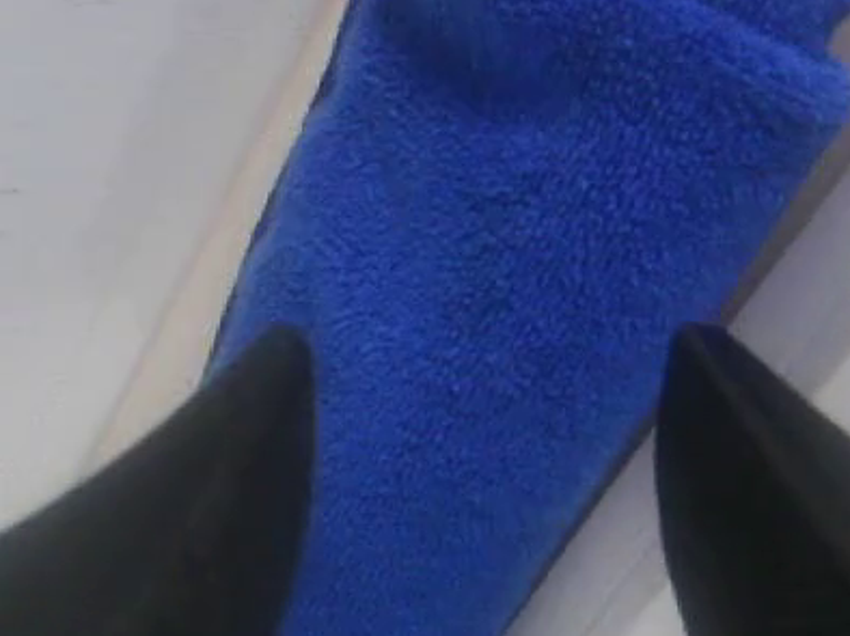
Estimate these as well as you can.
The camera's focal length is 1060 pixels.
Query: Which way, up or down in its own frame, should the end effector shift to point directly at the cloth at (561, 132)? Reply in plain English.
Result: In gripper coordinates, the vertical direction toward the cloth at (561, 132) is up.
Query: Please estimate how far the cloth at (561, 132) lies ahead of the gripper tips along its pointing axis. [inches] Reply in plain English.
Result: The axial distance from the jaws to the cloth at (561, 132) is 1.3 inches.
